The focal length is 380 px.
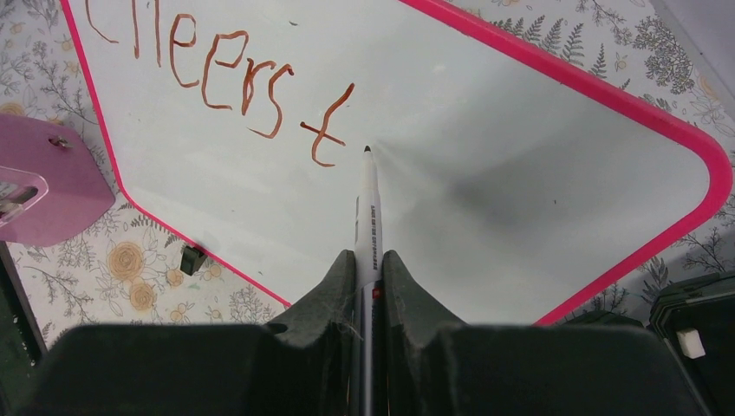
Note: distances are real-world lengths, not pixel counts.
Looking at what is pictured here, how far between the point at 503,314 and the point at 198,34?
23.3 centimetres

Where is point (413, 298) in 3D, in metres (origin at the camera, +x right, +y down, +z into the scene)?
(0.011, 0.022, 0.094)

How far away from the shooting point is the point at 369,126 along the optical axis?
18.6cm

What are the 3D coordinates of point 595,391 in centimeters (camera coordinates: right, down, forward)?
(1.8, 1.5, 3.0)

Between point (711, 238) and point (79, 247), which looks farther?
point (79, 247)

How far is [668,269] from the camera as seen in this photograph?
1.107 feet

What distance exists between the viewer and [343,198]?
0.226m

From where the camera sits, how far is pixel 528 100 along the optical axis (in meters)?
0.145

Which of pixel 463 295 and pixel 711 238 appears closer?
pixel 463 295

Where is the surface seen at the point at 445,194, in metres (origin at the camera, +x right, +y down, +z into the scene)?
(0.038, -0.009, 0.190)

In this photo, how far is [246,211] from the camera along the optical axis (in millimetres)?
288

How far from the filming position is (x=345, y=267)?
122 mm

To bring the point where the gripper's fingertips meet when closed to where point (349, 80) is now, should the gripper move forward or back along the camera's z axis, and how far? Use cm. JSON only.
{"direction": "forward", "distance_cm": 2.5}

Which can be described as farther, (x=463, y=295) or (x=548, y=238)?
(x=463, y=295)

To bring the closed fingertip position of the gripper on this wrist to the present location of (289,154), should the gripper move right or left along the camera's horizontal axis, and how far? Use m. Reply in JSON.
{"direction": "left", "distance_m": 0.048}

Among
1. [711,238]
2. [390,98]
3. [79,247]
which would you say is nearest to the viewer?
[390,98]

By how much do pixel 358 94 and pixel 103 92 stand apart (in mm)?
211

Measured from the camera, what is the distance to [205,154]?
266mm

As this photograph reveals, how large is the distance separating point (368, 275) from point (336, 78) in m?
0.102

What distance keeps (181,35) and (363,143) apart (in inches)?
4.68

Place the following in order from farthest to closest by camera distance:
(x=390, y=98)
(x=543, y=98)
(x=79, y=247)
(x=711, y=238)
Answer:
(x=79, y=247) → (x=711, y=238) → (x=390, y=98) → (x=543, y=98)

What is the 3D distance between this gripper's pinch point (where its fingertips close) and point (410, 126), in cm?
6.7

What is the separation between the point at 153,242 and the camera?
385 mm

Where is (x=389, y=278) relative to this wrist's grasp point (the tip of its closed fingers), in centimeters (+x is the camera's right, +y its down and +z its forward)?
(0.6, 0.1, -3.8)

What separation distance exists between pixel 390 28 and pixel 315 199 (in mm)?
118

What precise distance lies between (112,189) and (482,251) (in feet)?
1.280

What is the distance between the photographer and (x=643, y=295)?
0.337 metres
